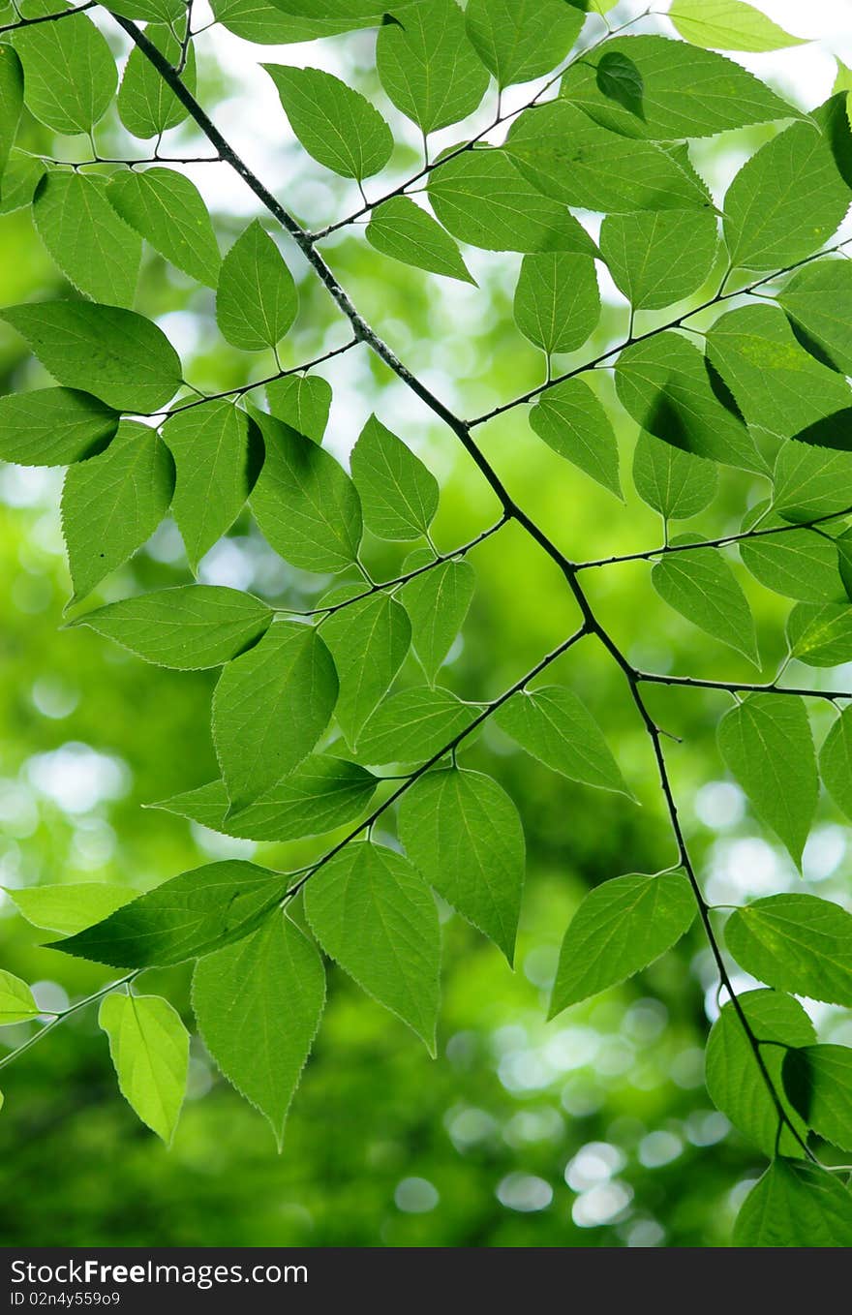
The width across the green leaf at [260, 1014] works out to 4 cm.
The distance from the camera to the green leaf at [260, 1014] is 44 cm.
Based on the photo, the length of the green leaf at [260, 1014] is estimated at 7 cm.
